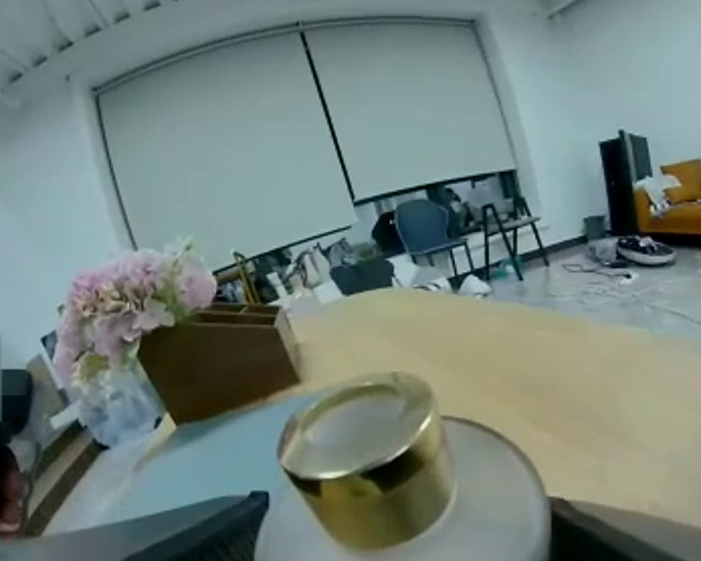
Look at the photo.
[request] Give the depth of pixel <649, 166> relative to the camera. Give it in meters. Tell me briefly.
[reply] Approximately 2.22m.
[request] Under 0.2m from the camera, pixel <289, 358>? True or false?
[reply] False
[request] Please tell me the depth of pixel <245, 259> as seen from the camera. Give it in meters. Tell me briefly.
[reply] 2.47m, roughly.
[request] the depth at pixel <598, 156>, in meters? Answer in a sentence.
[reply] It's 2.86m away.
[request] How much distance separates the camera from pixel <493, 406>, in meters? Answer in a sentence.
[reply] That's 0.19m.
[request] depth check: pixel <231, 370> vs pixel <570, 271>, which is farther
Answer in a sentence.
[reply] The more distant is pixel <570, 271>.
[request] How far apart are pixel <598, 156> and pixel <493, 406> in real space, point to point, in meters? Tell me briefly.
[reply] Estimated: 4.17m.
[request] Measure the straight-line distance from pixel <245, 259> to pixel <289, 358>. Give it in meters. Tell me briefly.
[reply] Roughly 2.29m.
